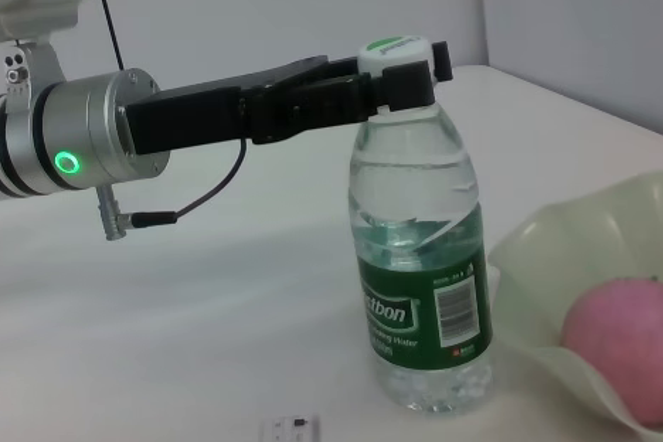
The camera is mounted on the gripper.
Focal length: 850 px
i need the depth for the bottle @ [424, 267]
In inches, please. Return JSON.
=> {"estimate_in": 15.0}
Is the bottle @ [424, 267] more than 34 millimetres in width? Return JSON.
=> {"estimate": true}
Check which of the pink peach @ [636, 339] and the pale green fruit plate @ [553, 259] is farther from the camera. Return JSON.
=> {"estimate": "pale green fruit plate"}
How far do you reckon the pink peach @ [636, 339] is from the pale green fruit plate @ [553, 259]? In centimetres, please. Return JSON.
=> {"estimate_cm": 9.1}
